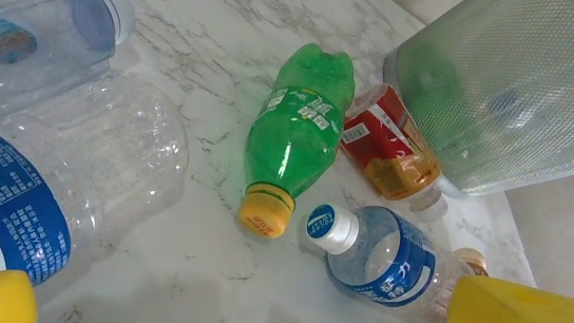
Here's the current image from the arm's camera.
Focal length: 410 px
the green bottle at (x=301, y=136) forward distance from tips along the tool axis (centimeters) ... 16.8
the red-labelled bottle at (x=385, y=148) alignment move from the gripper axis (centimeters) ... 12.0 to the right / 8.5 down
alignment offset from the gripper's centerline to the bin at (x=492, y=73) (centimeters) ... 23.5 to the right / 4.2 down
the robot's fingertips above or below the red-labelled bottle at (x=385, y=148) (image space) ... below
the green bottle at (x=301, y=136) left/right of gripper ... right
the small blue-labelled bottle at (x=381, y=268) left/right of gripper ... right
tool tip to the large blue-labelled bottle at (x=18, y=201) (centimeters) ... 8.4
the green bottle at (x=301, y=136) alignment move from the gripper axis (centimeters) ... 3.6 to the right / 4.0 down
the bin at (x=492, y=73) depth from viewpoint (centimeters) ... 38.8
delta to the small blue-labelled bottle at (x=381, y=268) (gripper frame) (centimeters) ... 9.1 to the right / 11.8 down / 13.4 forward
